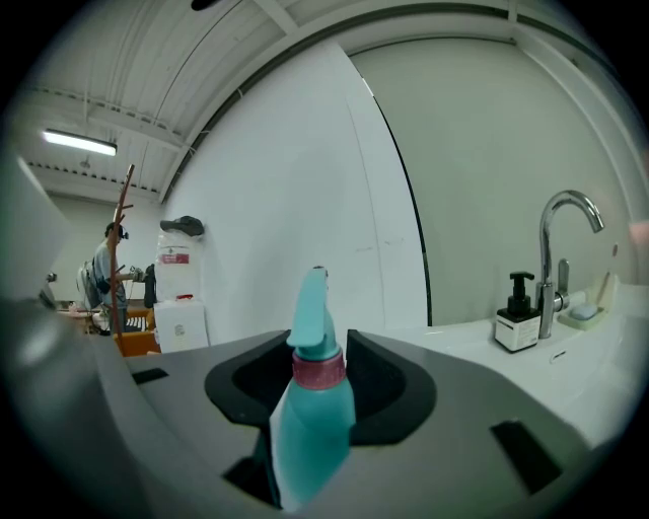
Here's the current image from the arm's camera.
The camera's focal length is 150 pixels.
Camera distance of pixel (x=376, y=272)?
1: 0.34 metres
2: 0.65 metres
1: 0.34 metres
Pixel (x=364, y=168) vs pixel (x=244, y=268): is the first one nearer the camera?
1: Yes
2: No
1: Yes
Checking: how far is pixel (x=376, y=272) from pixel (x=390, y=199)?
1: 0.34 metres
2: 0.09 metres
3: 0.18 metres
3: 0.18 metres
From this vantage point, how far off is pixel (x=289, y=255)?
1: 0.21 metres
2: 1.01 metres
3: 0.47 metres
3: 0.47 metres
